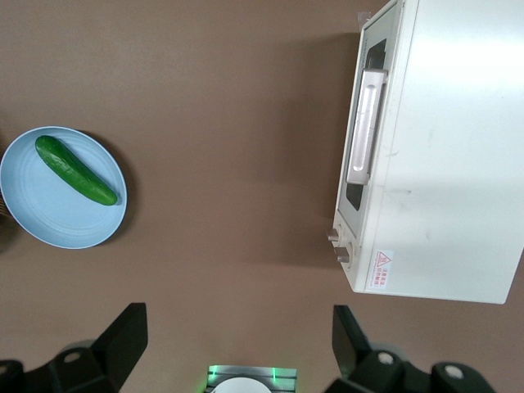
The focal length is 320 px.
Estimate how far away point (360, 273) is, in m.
0.402
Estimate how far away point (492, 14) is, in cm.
31.9
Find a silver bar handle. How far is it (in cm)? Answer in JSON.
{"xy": [373, 78], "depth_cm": 35.4}
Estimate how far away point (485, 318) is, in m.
0.663
